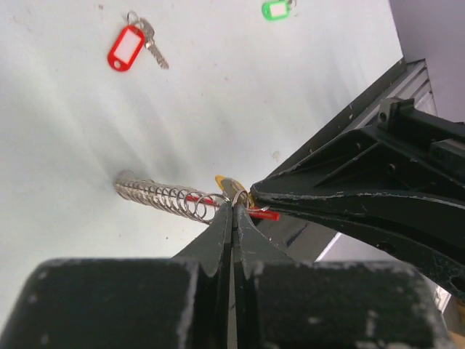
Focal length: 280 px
**Question:** When the grey coil is moved to the silver key at (147, 29), is the motion up or down in the image?
A. up
B. down
**Answer:** A.

**Question:** To place the red-tagged key at (128, 45) at the grey coil, would a person move it down or up in the picture?
A. down
B. up
**Answer:** A.

**Question:** right or left: to end up in the horizontal centre of the frame, which way does the silver key at (147, 29) move?
A. left
B. right
**Answer:** B.

